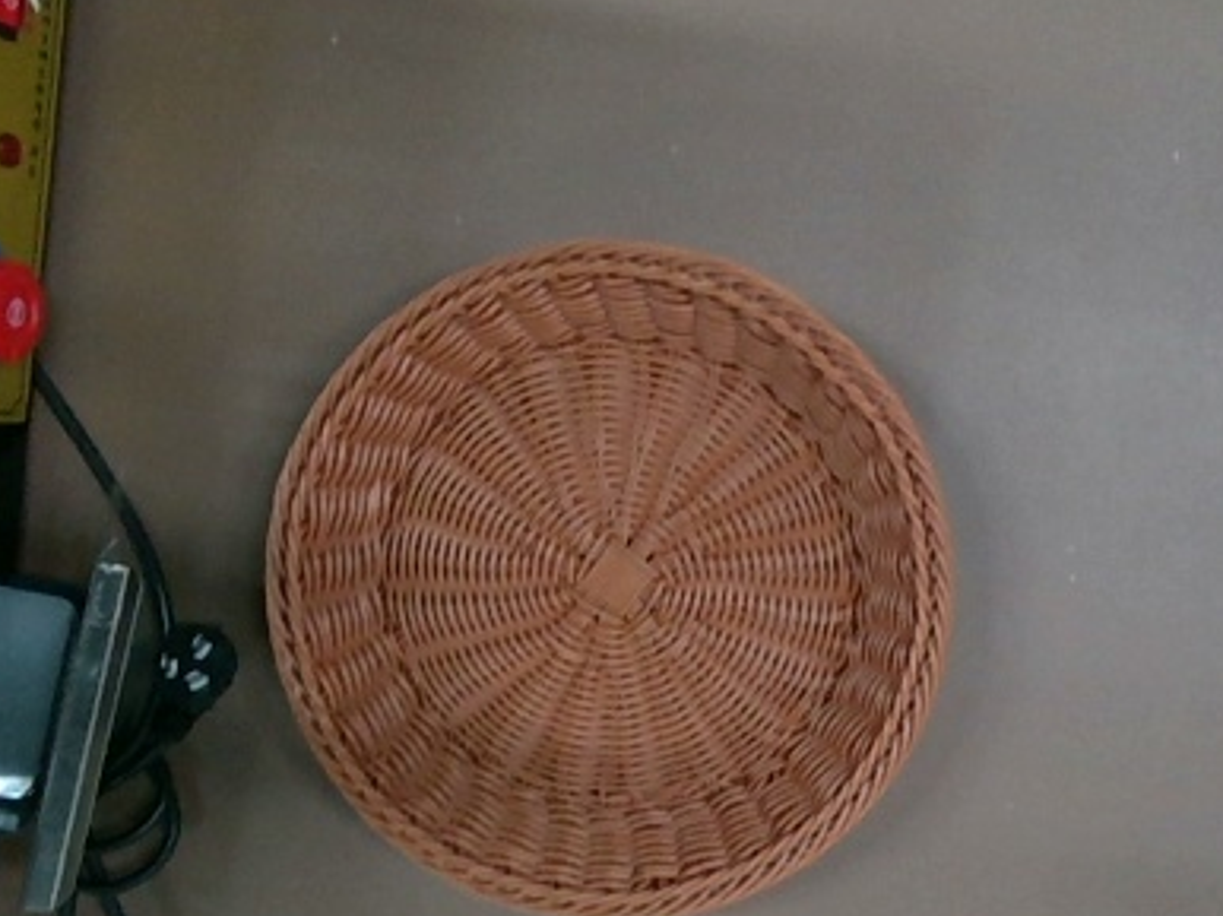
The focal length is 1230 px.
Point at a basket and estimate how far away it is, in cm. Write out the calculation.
Location: (609, 540)
Opposite edges: (267, 581), (948, 581)
Size in pixels = 948 - 267 = 681 px
Physical size ≈ 28.6 cm
Distance from the camera = focal length * physical size / size in pixels = 1230 * 28.6 / 681 = 51.7 cm
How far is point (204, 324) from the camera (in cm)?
55.2
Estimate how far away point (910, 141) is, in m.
0.544
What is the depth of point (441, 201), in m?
0.546
